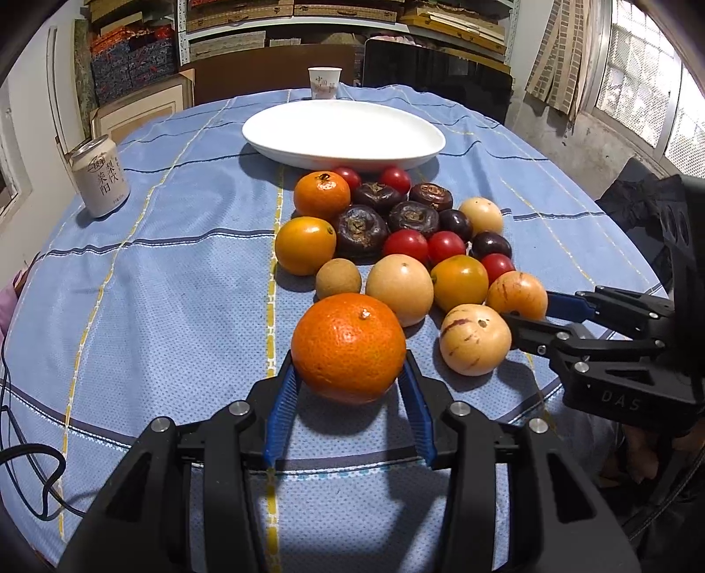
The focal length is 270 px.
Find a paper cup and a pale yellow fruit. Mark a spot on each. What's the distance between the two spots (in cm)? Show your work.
Paper cup: pixel (324, 78), depth: about 44.1 cm
Pale yellow fruit: pixel (397, 281), depth: about 13.8 cm
Offset across the image: about 44.7 cm
Depth offset = 44.1 - 13.8 = 30.3 cm
Straight-line distance = sqrt(offset across the image^2 + depth offset^2) = sqrt(44.7^2 + 30.3^2) = 54.0 cm
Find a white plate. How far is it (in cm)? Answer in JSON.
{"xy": [309, 134], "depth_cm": 32.5}
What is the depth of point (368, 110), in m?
0.372
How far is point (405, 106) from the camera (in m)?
0.513
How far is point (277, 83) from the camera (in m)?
1.028
